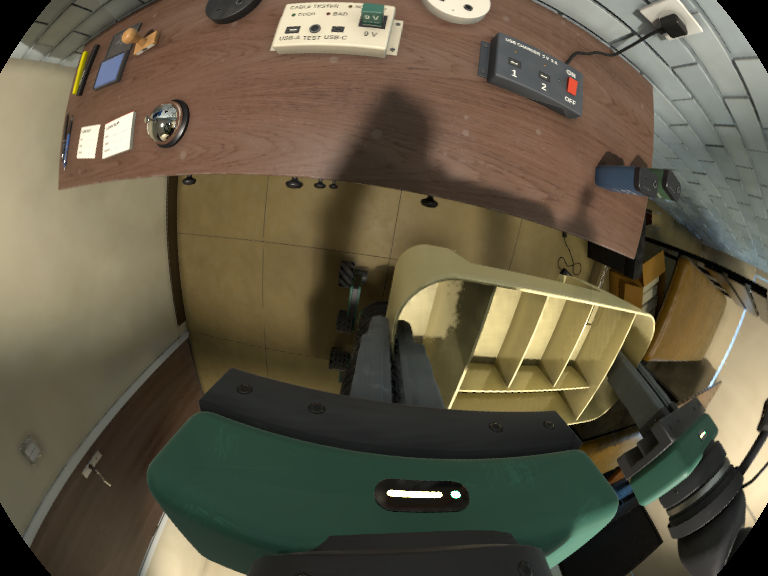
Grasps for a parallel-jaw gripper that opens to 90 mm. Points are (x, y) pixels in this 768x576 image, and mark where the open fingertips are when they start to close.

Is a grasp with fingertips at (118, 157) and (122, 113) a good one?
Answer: Yes

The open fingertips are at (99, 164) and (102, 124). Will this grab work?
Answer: No

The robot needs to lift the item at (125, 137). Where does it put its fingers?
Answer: [[117, 157], [121, 113]]

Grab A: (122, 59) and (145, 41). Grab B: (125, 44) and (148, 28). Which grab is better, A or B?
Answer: B

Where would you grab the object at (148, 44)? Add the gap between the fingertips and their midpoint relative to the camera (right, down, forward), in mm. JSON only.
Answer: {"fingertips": [[125, 47], [148, 27]], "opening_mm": 63, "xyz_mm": [-439, -444, 154]}

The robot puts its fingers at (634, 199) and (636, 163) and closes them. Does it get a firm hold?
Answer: Yes

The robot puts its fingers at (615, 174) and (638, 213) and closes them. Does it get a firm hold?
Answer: No

